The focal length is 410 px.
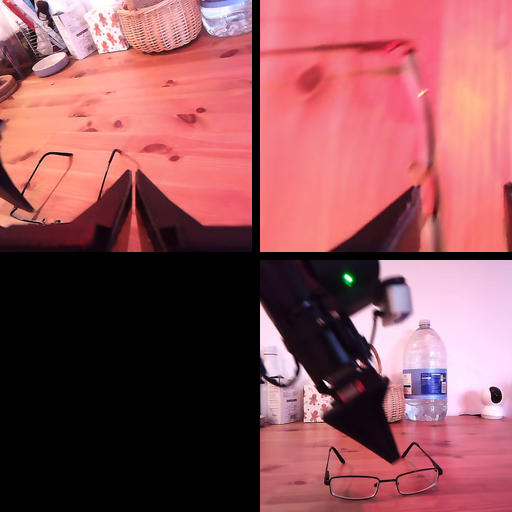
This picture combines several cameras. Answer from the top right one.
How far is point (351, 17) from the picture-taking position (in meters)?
0.212

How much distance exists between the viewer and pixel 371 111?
202 millimetres

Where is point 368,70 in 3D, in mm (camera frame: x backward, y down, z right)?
(-205, -28, -8)

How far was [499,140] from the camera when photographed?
0.606ft

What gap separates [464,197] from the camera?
7.29 inches

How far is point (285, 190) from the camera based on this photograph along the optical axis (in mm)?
207

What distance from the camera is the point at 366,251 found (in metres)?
0.093

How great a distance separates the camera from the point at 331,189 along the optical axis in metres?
0.202

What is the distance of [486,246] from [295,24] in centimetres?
14.4

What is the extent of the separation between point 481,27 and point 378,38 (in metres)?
0.051

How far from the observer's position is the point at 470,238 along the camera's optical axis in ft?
0.598

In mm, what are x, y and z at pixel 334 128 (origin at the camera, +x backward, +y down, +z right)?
(-206, 1, -25)

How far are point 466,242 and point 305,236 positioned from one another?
0.244ft

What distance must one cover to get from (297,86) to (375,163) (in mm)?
56

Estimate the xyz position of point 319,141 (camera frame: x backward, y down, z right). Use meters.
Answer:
(-0.207, 0.007, -0.031)

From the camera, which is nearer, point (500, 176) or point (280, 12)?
point (500, 176)

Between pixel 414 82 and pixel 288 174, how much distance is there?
0.074 metres

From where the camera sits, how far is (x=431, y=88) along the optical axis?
0.196m

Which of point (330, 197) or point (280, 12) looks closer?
point (330, 197)
